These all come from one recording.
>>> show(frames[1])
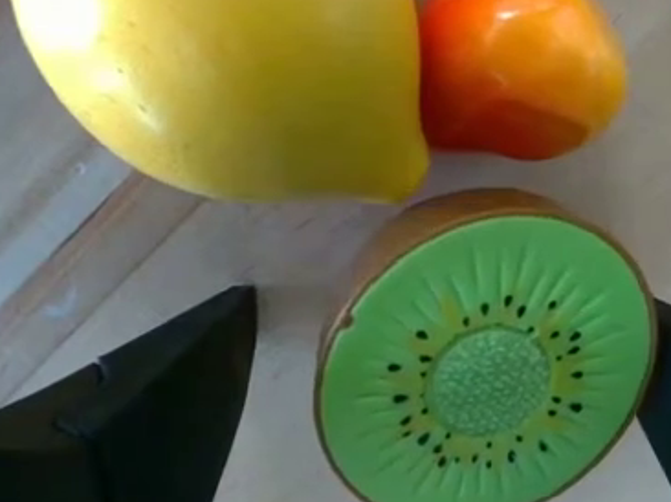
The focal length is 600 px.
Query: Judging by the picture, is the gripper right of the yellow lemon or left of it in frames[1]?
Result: Right.
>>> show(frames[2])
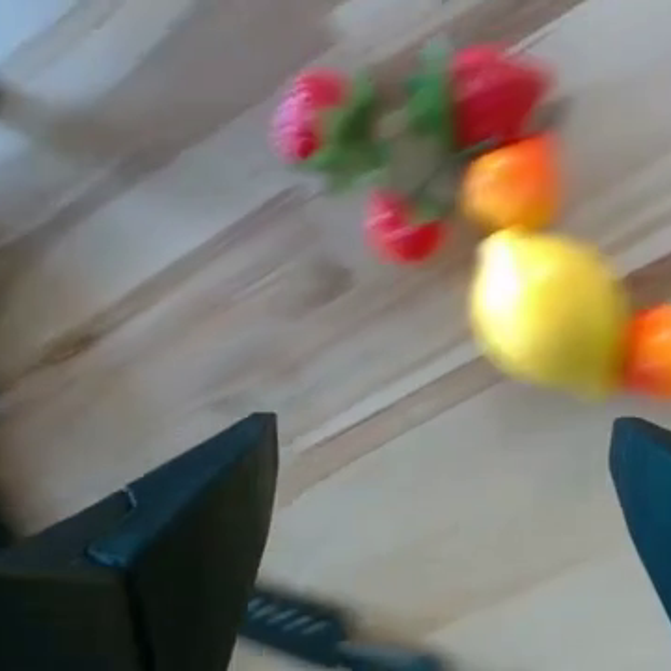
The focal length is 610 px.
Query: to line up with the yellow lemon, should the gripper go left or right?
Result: Right.
